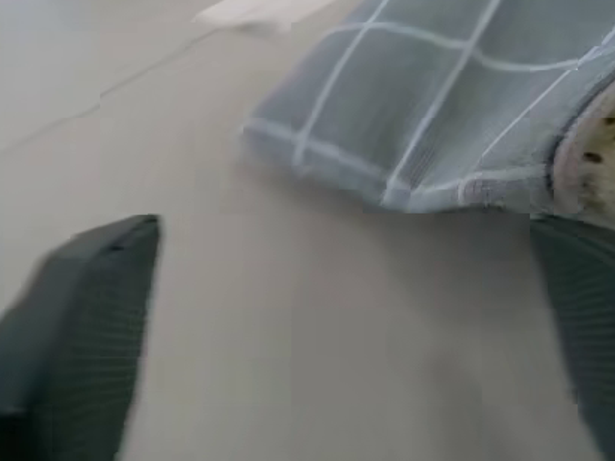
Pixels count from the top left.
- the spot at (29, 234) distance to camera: 195 millimetres
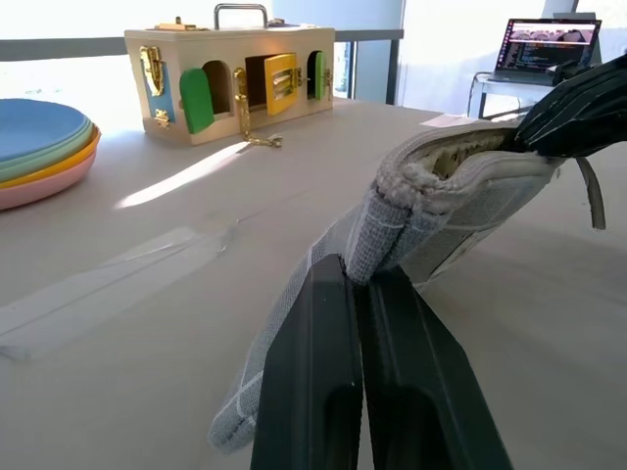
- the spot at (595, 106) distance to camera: 146 millimetres
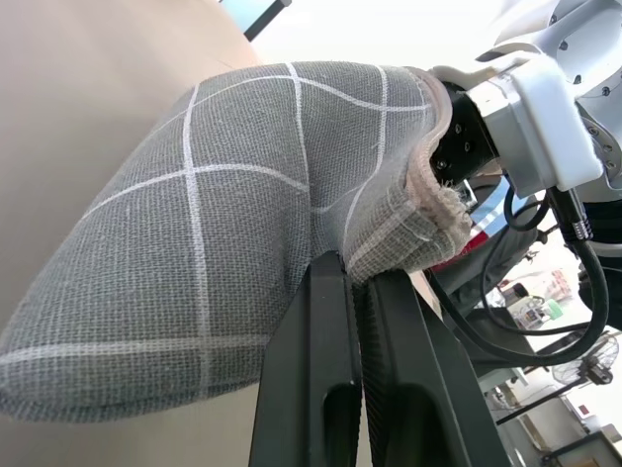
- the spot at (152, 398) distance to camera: 79 millimetres
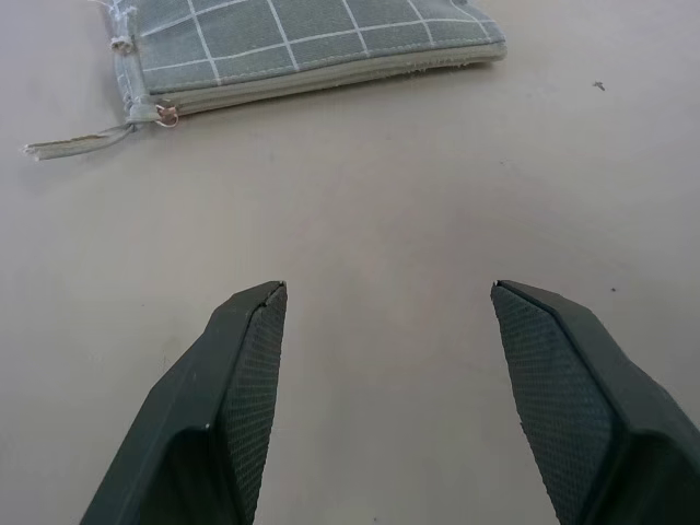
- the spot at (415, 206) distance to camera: 179 millimetres
